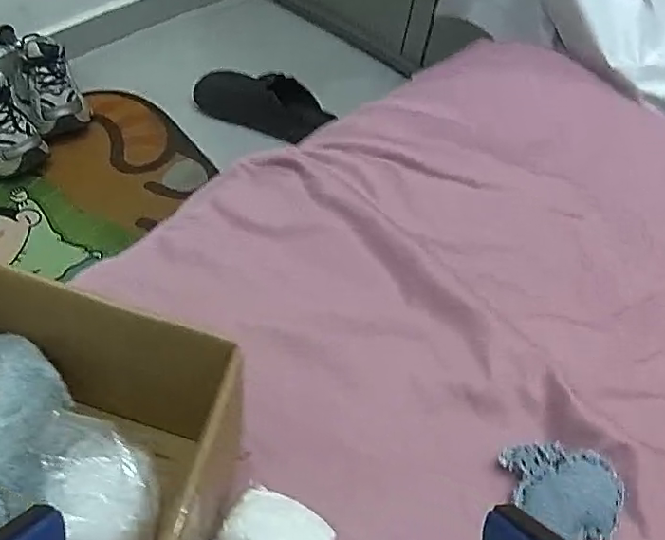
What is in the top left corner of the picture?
It is a pair of sneakers.
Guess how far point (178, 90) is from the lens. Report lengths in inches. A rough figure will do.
50 in
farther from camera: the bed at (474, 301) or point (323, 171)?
point (323, 171)
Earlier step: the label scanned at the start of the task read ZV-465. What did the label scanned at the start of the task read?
The label read ZV-465.
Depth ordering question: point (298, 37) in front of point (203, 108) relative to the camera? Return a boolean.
false
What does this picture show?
A pink cloth-covered surface holds an open cardboard box and a frayed blue item, with shoes, a dark slipper and a colorful mat on the floor beyond.
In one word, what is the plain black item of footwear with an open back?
Slipper
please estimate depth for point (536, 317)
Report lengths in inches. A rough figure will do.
16 in
